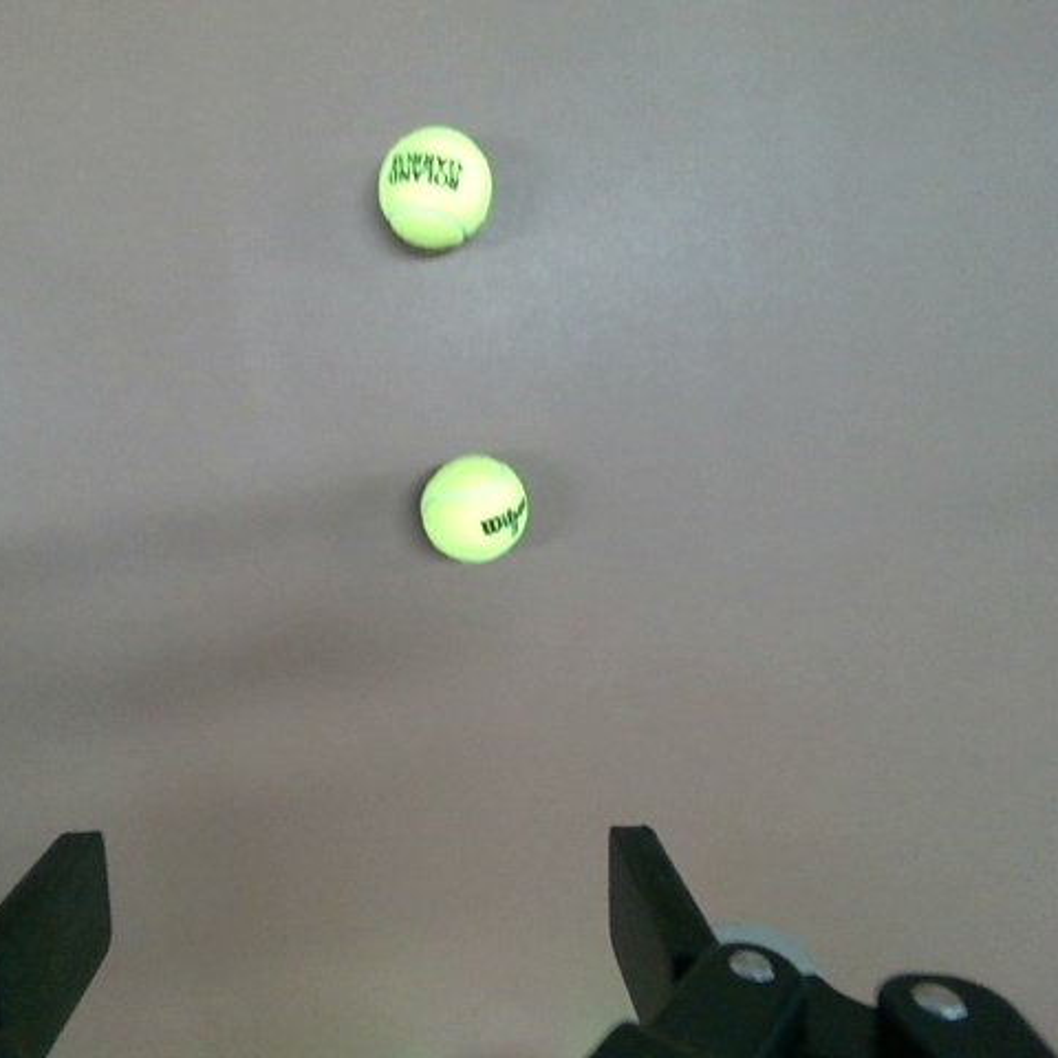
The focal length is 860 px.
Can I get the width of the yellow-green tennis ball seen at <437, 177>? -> 64 millimetres
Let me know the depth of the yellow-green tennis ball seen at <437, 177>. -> 483 millimetres
